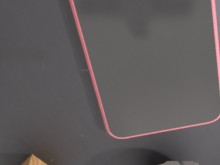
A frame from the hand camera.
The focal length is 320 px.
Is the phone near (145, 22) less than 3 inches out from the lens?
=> No
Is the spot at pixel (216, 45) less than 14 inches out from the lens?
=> Yes
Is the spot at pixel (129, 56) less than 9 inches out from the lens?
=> Yes
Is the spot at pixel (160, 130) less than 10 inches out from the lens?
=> Yes
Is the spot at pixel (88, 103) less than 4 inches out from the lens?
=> No
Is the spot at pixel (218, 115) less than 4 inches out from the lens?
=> No
